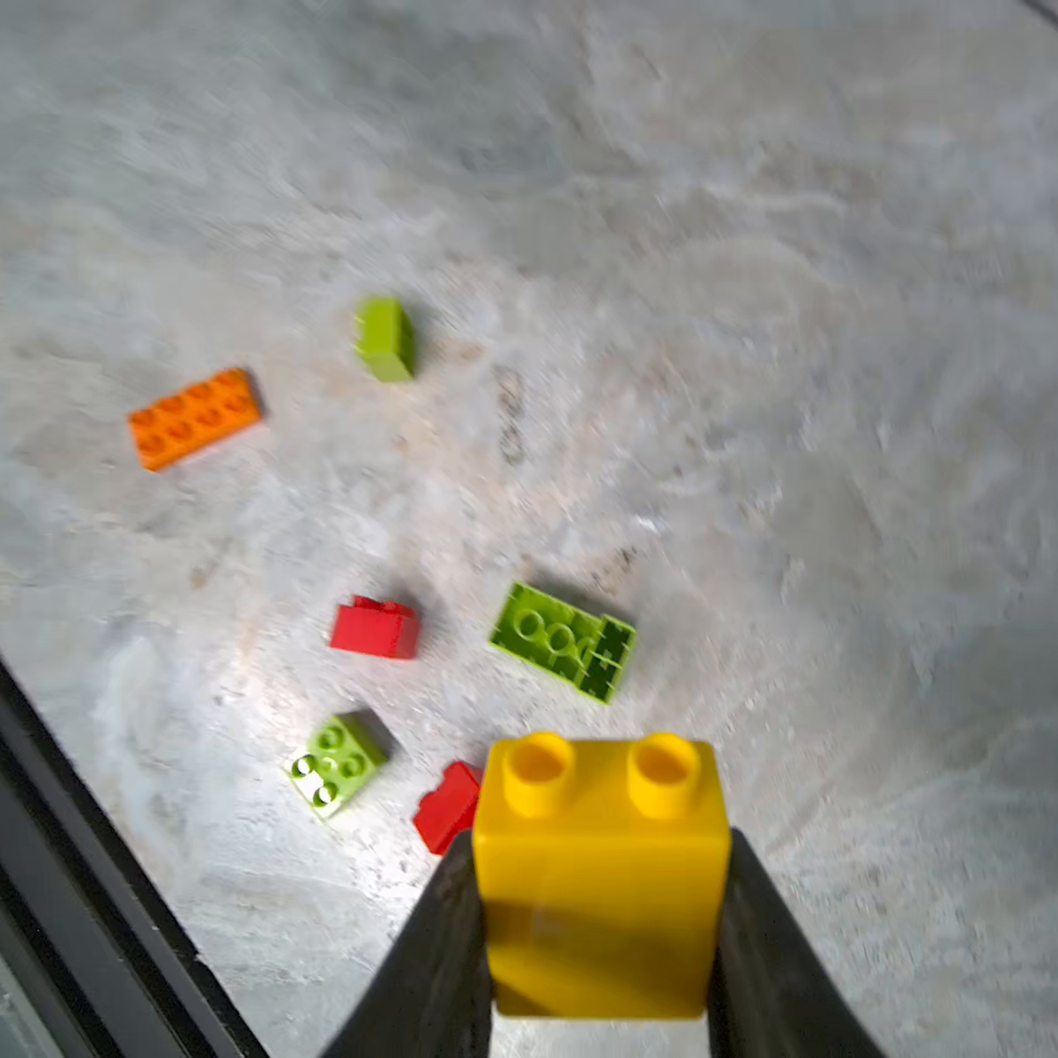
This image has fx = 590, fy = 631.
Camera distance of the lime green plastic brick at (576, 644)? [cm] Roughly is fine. 30 cm.
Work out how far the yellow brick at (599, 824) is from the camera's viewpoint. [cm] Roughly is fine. Estimated at 9 cm.
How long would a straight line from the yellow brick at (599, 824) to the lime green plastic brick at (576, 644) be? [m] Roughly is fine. About 0.21 m apart.
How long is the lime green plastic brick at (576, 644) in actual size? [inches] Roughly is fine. Somewhere around 3 in.
